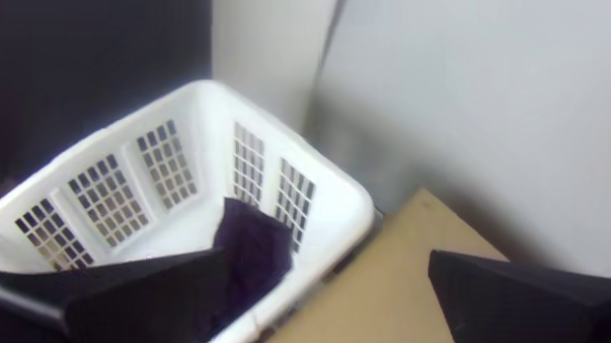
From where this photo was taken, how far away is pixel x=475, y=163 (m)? 0.636
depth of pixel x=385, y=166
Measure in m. 0.837
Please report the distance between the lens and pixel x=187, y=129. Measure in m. 0.598
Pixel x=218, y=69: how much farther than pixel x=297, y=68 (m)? 0.338
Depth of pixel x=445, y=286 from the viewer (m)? 0.091
